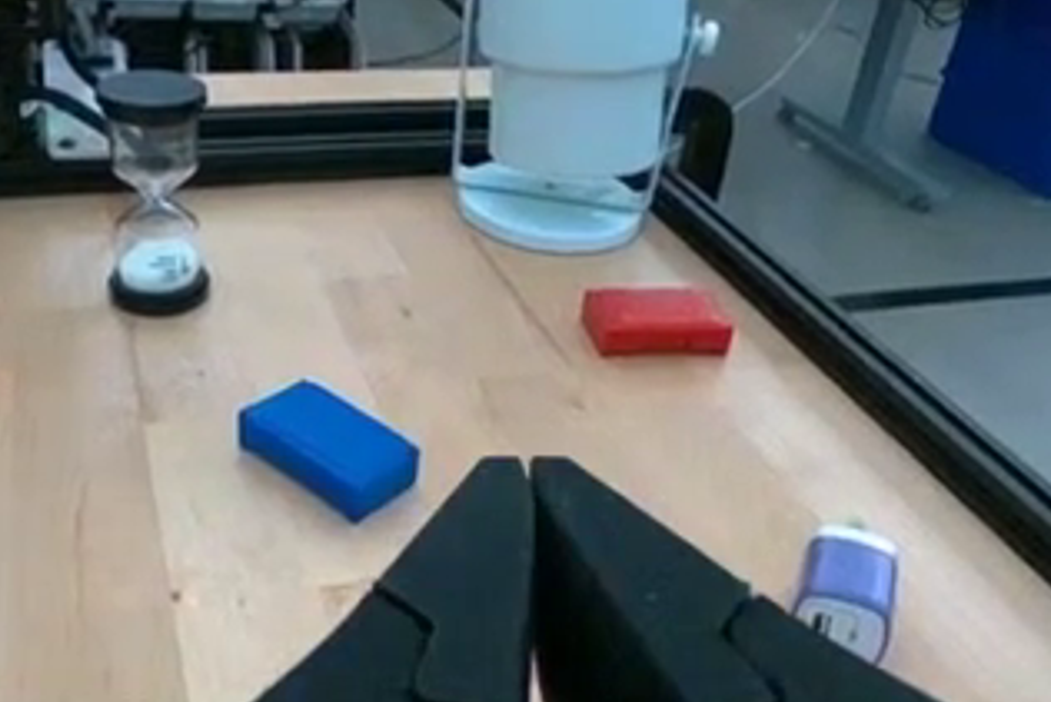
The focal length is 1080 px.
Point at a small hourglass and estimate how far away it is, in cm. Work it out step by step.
Location: (151, 98)
Endpoints: (150, 71), (155, 314)
Size in pixels = √((155 − 150)² + (314 − 71)²) = 243 px
Real size ≈ 10.7 cm
Distance from the camera = focal length × real size ÷ size in pixels = 1080 × 10.7 ÷ 243 = 47.6 cm
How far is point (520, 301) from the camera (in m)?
0.524
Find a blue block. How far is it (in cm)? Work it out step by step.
Location: (304, 430)
Endpoints: (302, 484), (355, 407)
Size in pixels = √((355 − 302)² + (484 − 407)²) = 93 px
Real size ≈ 3.6 cm
Distance from the camera = focal length × real size ÷ size in pixels = 1080 × 3.6 ÷ 93 = 41.8 cm
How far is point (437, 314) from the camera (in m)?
0.508
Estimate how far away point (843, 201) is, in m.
2.751
